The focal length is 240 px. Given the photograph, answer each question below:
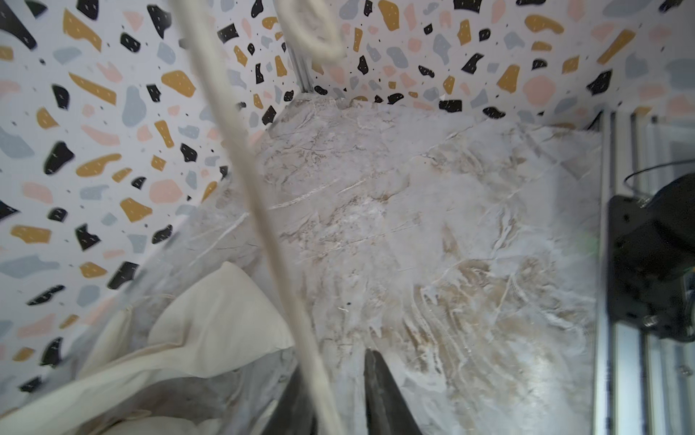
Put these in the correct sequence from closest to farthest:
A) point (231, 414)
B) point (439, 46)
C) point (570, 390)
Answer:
point (570, 390) < point (231, 414) < point (439, 46)

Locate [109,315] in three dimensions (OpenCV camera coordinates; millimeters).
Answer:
(-436, 156, 453)

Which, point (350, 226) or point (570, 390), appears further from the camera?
point (350, 226)

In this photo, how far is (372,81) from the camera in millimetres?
660

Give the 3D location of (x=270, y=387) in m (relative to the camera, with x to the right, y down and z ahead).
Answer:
(-0.102, 0.212, 0.342)

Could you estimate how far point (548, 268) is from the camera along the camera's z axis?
358 mm

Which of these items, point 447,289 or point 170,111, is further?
point 170,111

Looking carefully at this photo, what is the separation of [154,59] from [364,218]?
18.15 inches

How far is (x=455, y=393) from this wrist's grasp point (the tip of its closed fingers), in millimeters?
291

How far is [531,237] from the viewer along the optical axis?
0.386 metres

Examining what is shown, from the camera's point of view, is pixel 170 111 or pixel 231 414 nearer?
pixel 231 414

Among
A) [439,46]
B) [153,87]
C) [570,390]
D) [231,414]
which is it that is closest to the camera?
[570,390]

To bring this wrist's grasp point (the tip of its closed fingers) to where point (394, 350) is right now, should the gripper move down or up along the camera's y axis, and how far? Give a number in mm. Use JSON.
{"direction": "down", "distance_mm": 112}

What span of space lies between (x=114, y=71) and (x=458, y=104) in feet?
2.266

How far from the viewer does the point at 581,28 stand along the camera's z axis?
1.376ft

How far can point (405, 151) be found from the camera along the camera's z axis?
53.2 centimetres

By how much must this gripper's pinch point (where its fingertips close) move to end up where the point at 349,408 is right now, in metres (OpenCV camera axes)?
(0.008, 0.170, 0.219)

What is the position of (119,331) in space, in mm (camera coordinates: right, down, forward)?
(-313, 137, 338)

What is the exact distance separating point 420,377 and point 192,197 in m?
0.567

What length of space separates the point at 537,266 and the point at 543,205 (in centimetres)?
11.1

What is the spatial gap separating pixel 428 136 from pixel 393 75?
0.200 m

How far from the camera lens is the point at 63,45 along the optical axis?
0.342 meters

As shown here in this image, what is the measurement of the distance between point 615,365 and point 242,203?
632 millimetres

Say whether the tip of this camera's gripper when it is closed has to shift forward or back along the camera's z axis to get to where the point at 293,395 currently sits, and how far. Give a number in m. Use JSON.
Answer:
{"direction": "back", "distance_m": 0.025}

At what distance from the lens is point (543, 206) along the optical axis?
0.410 metres

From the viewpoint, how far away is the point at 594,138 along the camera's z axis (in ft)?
1.511

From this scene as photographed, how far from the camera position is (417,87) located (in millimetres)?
617
